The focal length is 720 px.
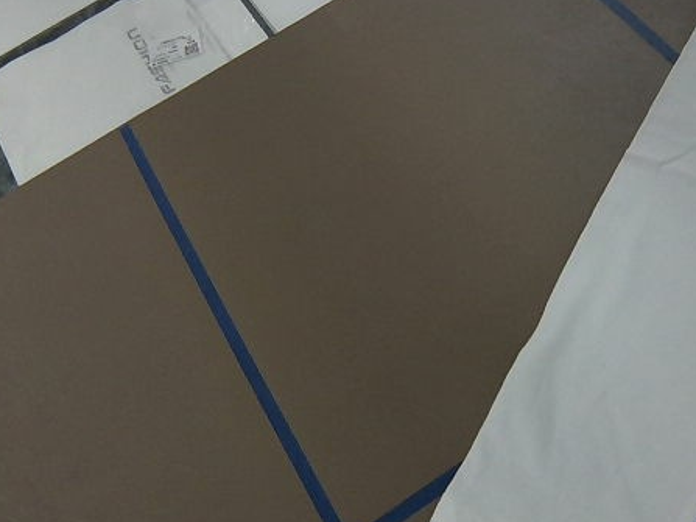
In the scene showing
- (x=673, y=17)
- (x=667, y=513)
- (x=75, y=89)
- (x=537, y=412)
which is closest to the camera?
(x=667, y=513)

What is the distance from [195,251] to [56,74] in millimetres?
396

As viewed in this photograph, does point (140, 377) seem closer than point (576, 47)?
Yes

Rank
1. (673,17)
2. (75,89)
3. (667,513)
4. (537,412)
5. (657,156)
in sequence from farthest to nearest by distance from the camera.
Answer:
(75,89), (673,17), (657,156), (537,412), (667,513)

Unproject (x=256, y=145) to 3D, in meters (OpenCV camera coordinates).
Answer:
(-0.076, -0.095, 0.601)

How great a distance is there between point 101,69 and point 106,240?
315mm

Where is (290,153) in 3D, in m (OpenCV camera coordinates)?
(-0.047, -0.088, 0.591)

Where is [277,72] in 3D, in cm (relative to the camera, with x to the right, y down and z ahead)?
(-6.1, -16.4, 63.0)

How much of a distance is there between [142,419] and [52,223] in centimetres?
19.6

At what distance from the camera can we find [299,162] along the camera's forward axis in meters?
0.59

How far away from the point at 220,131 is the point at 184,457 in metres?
0.27

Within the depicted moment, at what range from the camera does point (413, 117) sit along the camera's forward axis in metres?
0.58

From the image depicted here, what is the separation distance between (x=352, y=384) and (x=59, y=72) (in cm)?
55.7

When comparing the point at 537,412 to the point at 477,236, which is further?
the point at 477,236

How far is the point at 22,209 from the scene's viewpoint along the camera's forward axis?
623 millimetres

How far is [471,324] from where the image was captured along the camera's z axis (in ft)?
1.64

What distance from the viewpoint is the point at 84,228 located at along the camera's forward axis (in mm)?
602

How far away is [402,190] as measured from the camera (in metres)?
0.56

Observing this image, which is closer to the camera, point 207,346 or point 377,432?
point 377,432

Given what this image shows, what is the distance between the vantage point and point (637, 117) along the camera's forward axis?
53.9 cm

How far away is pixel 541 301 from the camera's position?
0.49 metres

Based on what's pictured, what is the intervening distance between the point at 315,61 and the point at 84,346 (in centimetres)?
30.0

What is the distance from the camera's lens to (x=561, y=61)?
57.5 centimetres
